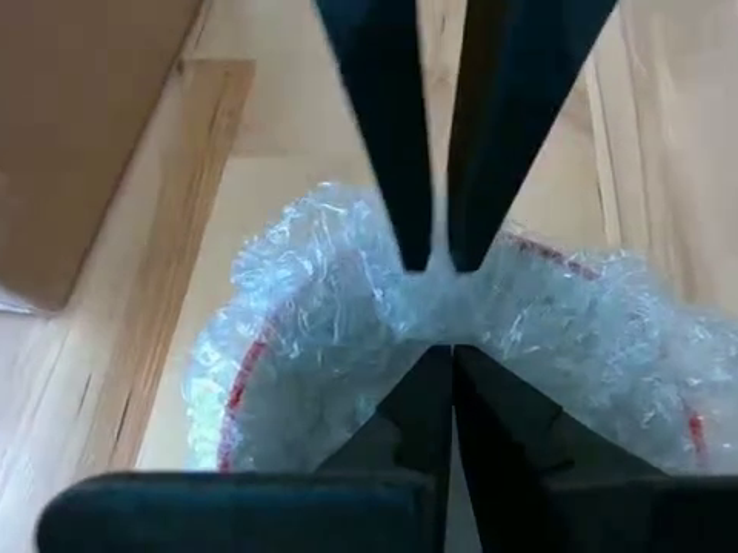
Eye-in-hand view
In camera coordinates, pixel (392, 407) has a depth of 7.4 cm.
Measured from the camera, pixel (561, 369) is 12.2 cm away.
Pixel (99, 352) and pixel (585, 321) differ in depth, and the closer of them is pixel (585, 321).
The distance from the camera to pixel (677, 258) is 20.8 cm.
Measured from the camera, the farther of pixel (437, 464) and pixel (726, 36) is pixel (726, 36).
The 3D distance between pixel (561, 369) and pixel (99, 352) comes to 18.8 cm.
